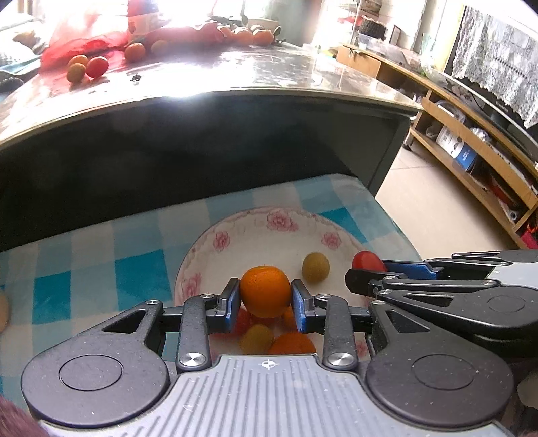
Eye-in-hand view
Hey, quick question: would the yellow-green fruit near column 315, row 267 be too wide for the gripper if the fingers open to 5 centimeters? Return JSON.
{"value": false}
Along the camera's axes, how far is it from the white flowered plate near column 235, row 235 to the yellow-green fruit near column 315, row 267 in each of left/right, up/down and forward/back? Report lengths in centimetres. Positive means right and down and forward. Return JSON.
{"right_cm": 7.5, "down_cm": 2.8, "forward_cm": -2.0}
